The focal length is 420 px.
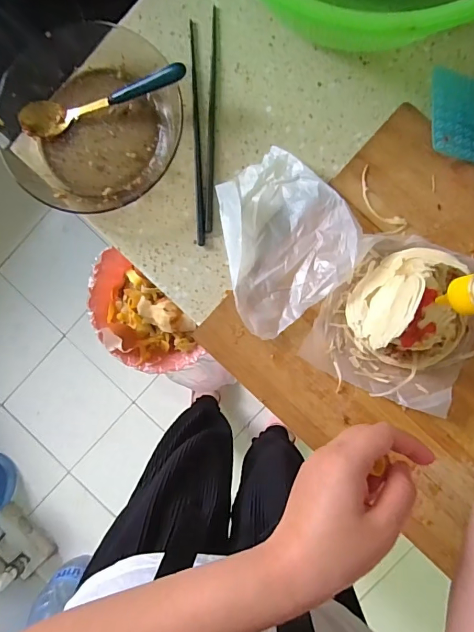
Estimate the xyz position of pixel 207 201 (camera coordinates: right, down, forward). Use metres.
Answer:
(-0.031, -0.122, 0.442)

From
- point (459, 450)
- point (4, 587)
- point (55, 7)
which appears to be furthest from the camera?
point (4, 587)

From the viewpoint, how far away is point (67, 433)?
1.299 m

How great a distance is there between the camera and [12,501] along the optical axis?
127.6 cm

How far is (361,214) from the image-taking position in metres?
0.420

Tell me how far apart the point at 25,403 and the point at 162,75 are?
1.189m

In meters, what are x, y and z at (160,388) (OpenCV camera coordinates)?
(-0.234, 0.222, 1.272)

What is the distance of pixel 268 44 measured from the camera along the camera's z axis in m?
0.448

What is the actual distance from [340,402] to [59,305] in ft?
3.627

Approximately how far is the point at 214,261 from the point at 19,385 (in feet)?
3.679

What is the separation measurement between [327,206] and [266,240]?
6.8 cm

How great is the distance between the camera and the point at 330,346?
41.8 centimetres

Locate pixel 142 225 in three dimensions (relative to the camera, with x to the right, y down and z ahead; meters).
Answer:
(-0.103, -0.099, 0.455)

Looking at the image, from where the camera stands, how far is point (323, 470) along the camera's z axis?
279 millimetres

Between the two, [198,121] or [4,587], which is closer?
[198,121]

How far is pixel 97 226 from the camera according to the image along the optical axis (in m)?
0.456

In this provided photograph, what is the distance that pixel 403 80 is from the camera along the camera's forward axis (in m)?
0.440

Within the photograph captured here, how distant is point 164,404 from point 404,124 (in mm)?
1037

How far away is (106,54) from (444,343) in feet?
1.485

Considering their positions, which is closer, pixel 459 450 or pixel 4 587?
pixel 459 450

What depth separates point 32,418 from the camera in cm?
130.2

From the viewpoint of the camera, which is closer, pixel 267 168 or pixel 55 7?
pixel 267 168

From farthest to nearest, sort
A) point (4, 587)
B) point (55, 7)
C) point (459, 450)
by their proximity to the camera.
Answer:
1. point (4, 587)
2. point (55, 7)
3. point (459, 450)
